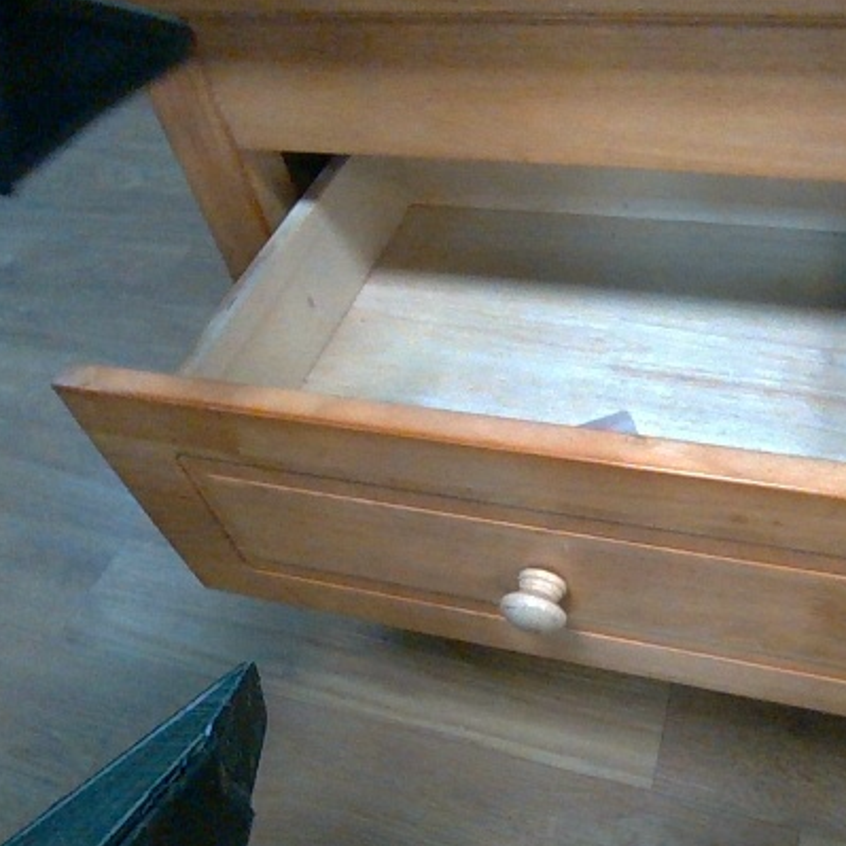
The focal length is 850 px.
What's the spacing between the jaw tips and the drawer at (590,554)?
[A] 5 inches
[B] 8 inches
B
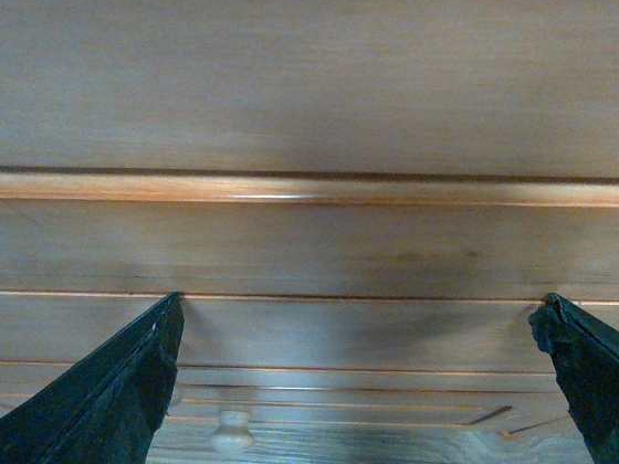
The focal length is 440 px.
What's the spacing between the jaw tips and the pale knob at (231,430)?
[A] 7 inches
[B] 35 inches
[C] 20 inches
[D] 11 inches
A
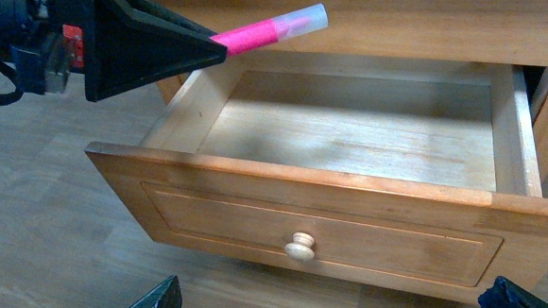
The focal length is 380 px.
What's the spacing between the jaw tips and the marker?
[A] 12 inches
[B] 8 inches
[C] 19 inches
B
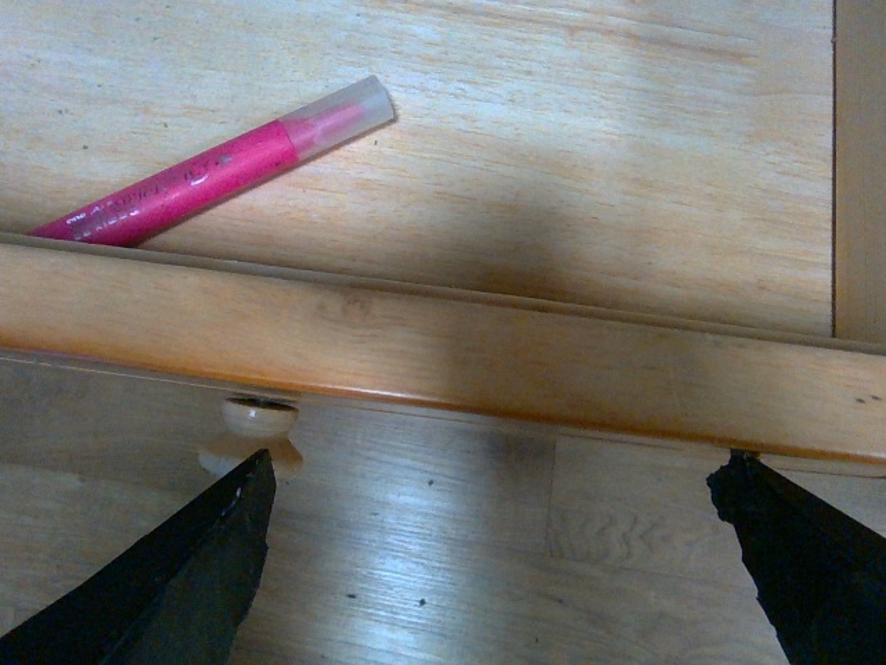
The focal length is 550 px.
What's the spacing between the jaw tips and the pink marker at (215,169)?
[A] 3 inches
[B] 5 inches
B
